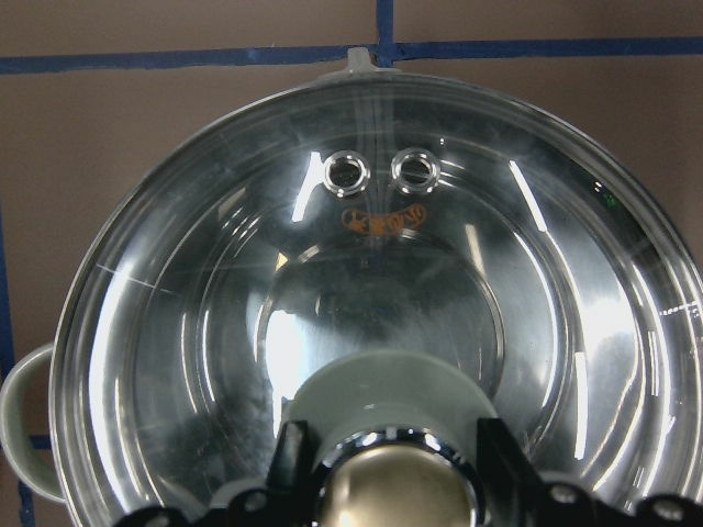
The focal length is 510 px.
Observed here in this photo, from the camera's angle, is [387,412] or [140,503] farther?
[140,503]

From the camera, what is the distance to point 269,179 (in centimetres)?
20.8

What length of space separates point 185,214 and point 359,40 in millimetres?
170

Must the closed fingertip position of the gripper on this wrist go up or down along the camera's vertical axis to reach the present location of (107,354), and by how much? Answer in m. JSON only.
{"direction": "up", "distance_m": 0.024}

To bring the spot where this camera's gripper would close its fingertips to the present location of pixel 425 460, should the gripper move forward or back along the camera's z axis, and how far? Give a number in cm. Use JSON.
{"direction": "back", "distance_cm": 3.6}

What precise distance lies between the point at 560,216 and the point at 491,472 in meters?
0.11

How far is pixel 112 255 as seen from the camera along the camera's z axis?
0.18 metres

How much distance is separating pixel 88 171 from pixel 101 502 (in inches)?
7.91

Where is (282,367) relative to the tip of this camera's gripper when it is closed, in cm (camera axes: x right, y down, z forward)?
(-4.9, -0.3, 11.0)

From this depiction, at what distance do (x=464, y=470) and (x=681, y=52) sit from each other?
295 mm

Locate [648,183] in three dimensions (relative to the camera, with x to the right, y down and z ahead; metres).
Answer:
(0.176, -0.048, 0.305)

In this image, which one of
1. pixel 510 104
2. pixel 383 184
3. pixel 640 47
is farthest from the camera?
pixel 640 47

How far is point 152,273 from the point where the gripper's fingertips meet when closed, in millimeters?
110

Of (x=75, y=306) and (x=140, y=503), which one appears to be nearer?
(x=75, y=306)

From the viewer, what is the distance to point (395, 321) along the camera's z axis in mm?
270

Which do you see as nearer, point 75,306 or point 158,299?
point 75,306

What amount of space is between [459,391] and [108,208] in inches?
10.04

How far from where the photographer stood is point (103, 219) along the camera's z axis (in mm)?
315

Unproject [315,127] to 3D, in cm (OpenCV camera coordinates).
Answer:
(-1.4, -5.1, 19.1)

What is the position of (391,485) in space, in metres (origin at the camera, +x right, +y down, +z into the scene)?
(0.009, 0.053, 0.121)

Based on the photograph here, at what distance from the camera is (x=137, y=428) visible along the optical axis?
203 millimetres

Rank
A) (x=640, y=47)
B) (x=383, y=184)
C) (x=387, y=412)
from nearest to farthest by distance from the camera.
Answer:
(x=387, y=412) < (x=383, y=184) < (x=640, y=47)

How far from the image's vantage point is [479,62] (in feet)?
0.98

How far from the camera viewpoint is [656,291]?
0.18 meters

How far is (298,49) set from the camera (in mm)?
302

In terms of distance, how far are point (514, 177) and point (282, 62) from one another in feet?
0.56

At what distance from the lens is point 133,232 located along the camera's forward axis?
0.18 m
